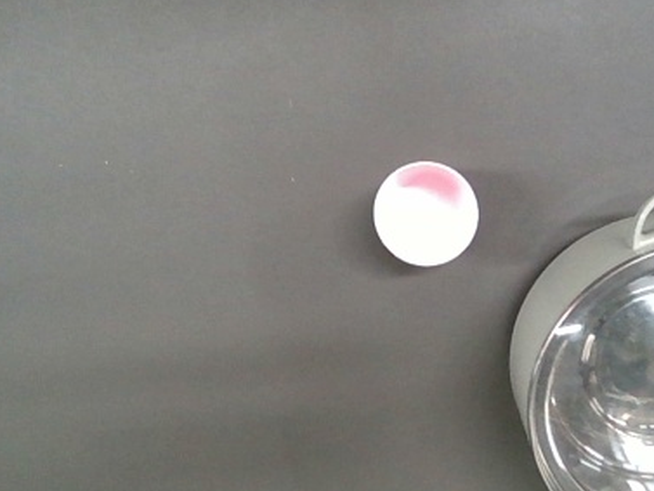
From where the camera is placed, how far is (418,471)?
60.7 centimetres

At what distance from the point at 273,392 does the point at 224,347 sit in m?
0.060

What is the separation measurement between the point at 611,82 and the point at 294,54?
25.7cm

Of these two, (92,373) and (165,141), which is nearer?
(165,141)

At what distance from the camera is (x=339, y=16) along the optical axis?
55.2 centimetres

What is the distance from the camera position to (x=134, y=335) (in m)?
0.630

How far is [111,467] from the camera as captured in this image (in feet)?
2.158

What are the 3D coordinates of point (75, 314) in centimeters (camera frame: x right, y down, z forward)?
(-22.7, 6.4, 63.5)

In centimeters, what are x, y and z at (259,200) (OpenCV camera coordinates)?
(-5.6, -3.8, 58.9)

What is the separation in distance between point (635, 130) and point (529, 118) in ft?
0.283

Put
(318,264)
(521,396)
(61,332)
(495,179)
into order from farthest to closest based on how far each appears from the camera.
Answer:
(61,332), (318,264), (495,179), (521,396)

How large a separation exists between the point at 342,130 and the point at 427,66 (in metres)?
0.087

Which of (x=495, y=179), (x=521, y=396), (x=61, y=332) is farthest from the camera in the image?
(x=61, y=332)

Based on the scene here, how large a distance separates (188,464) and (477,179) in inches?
14.92

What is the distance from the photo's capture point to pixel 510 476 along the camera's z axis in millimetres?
593

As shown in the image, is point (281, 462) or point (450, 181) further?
point (281, 462)

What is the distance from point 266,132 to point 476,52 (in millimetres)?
184

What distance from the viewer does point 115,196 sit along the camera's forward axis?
1.998 ft

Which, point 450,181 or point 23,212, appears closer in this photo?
point 450,181

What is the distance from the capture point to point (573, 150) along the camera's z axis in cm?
53.7

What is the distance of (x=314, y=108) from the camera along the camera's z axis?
22.35 inches

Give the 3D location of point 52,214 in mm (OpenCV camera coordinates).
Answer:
(-239, -26, 622)

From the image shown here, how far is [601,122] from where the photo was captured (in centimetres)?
53.0
